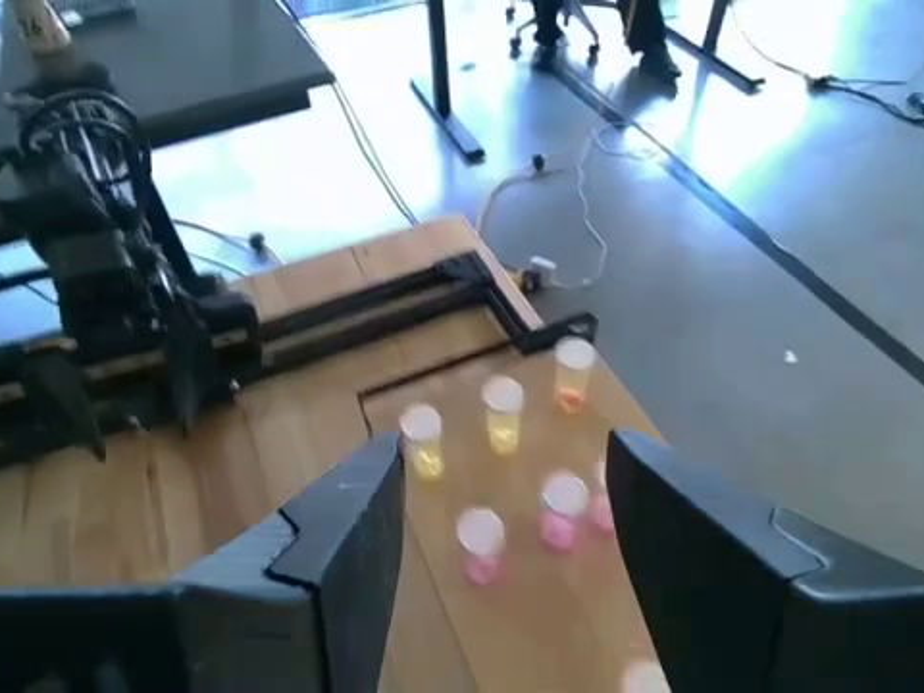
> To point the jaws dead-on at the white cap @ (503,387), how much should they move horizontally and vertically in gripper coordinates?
The gripper should go 1.9 centimeters right and 11.8 centimeters down.
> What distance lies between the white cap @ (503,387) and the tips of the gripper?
It's 31.3 centimeters.
